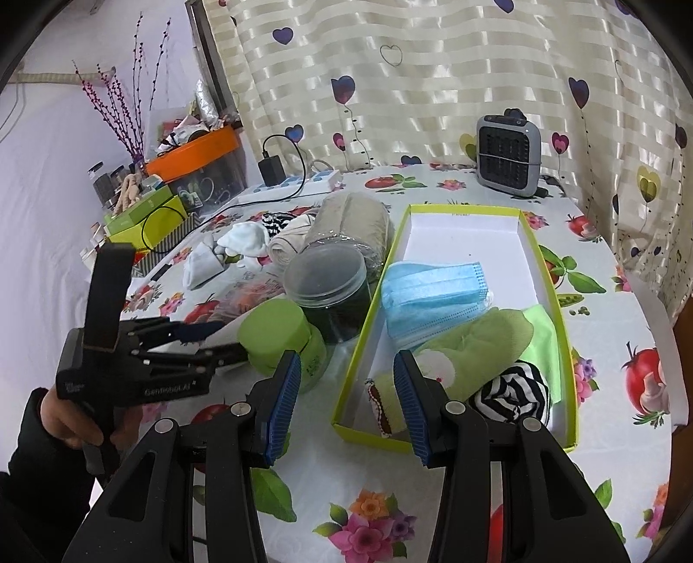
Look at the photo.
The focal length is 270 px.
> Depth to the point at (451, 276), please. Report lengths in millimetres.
about 192 millimetres
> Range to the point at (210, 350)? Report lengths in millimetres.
about 190 millimetres
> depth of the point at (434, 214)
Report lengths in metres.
about 0.319 metres
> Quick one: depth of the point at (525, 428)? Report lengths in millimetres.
about 61 millimetres
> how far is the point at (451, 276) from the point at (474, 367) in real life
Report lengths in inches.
about 3.2 inches
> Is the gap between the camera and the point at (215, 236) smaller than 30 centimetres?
no
